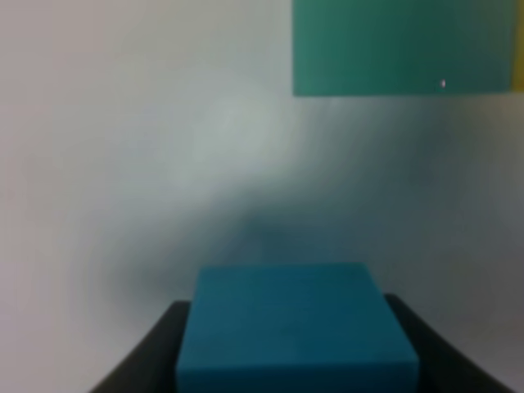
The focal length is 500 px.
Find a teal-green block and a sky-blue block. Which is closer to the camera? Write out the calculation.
Teal-green block: at (355, 47), depth ≈ 13.3 cm
Sky-blue block: at (309, 327), depth ≈ 9.9 cm
Comparison: 9.9 < 13.3
Closer: sky-blue block
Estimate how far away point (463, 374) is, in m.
0.10
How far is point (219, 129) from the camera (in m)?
0.14
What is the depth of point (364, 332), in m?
0.10
